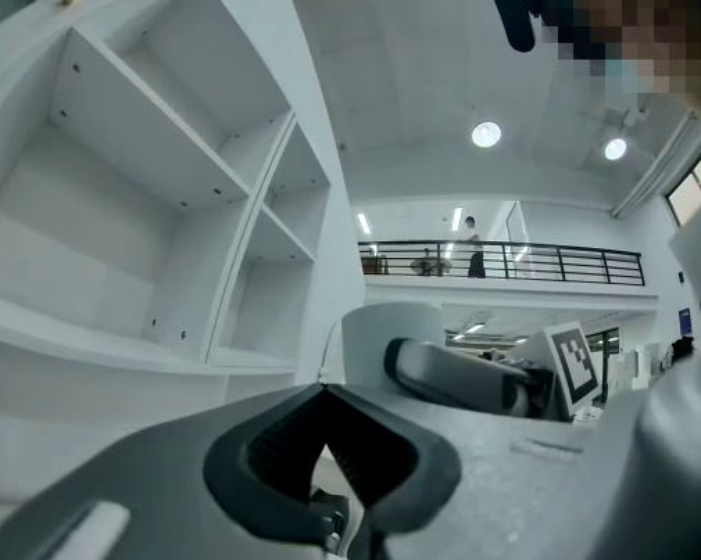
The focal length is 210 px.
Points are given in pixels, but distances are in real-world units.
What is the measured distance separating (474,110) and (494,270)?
129.83 inches

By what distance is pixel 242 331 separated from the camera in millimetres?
577

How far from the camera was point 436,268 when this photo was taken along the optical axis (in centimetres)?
469.7

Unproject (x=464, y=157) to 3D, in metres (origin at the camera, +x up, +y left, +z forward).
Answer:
(2.665, -2.564, 4.031)

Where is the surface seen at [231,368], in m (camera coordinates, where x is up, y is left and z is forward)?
(-0.156, 0.204, 0.312)

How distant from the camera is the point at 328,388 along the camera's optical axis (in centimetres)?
10.1

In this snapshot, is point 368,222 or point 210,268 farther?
point 368,222

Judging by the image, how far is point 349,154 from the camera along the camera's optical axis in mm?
4372

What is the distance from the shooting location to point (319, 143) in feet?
3.731

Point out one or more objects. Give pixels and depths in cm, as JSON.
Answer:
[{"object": "cup", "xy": [392, 325], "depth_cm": 12.2}]

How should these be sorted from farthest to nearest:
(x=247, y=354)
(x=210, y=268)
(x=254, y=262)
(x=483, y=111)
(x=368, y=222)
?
1. (x=368, y=222)
2. (x=483, y=111)
3. (x=254, y=262)
4. (x=247, y=354)
5. (x=210, y=268)

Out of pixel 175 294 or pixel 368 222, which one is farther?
pixel 368 222

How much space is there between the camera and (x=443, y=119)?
348.3 cm

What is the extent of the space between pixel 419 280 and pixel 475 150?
3.280 meters

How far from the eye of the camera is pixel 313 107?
1.039 m

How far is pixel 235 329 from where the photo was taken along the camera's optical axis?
58.7 cm

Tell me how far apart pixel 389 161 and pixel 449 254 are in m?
2.509

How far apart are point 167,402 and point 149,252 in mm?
373
